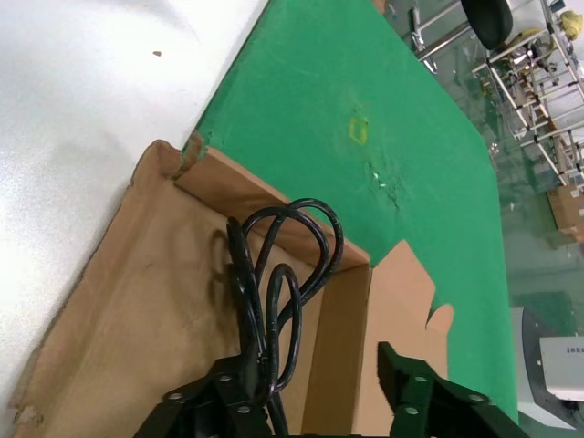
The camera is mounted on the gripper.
Euclidean distance the spot at column 282, row 366 to the spot at column 524, row 279 (centimetres): 341.5
the spot at column 129, row 412 distance from lens (centimetres): 21.1
farther item, the spot at column 282, row 366 vs the spot at column 426, row 87: spot at column 426, row 87
the spot at column 524, row 279 distance from lens (centimetres): 304.1
